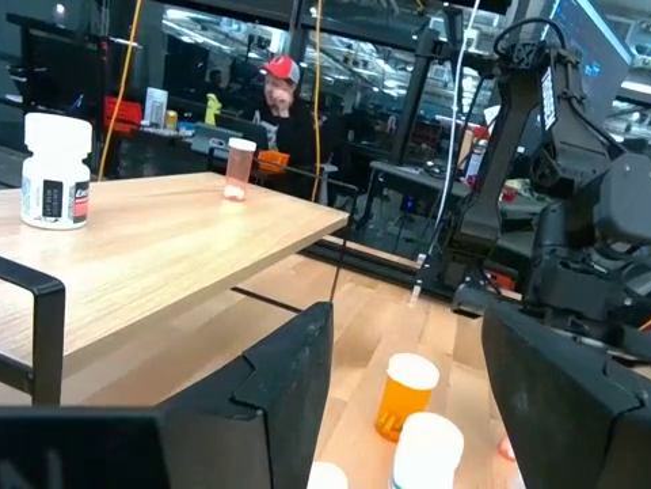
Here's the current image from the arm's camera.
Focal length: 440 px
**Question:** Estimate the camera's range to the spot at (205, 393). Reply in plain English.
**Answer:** Measured from the camera, the spot at (205, 393) is 2.6in away.

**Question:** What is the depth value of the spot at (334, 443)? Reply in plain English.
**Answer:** The distance between the camera and the spot at (334, 443) comes out to 14.5in.

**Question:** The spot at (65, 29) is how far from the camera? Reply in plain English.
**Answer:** Measured from the camera, the spot at (65, 29) is 76.8in away.

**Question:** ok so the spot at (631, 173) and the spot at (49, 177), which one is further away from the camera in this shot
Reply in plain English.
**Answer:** In this photo, of the spot at (631, 173) and the spot at (49, 177), the more distant one is the spot at (631, 173).

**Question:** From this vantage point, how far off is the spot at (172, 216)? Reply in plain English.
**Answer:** In this image, the depth of the spot at (172, 216) is roughly 14.8in.

